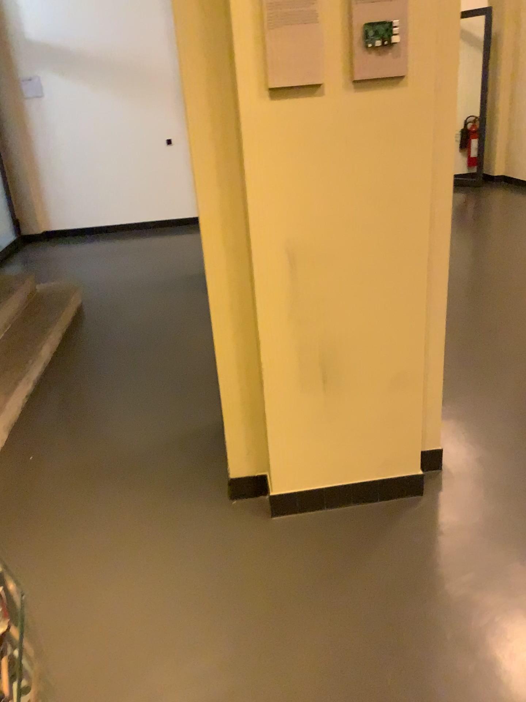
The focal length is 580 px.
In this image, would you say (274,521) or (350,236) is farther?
(274,521)

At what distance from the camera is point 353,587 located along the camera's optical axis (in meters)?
1.77

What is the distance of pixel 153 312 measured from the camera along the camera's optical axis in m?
4.24

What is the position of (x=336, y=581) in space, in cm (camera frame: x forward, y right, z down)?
(179, 23, 73)

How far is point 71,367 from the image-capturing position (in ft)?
11.4

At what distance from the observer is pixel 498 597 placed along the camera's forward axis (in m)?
1.70

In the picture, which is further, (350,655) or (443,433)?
(443,433)

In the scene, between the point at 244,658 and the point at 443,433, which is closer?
the point at 244,658

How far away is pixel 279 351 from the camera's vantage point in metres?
1.86

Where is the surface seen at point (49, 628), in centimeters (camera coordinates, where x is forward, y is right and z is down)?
(172, -63, 84)

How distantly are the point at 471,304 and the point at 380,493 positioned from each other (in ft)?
7.37

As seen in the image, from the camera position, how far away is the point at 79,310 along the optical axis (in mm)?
4336

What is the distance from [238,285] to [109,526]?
1.01 metres

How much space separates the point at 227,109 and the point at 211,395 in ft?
5.40

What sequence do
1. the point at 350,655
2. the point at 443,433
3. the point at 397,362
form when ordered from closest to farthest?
the point at 350,655, the point at 397,362, the point at 443,433

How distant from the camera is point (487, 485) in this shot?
85.2 inches

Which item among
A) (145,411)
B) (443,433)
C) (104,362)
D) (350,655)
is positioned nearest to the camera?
(350,655)

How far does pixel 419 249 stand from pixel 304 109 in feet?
1.86

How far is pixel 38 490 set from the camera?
92.9 inches

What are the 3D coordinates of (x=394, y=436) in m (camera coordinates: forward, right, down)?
(2.07, 0.47, 0.33)

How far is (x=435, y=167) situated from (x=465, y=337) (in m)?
1.91

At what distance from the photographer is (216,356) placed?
79.4 inches

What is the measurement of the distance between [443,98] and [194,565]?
5.51ft
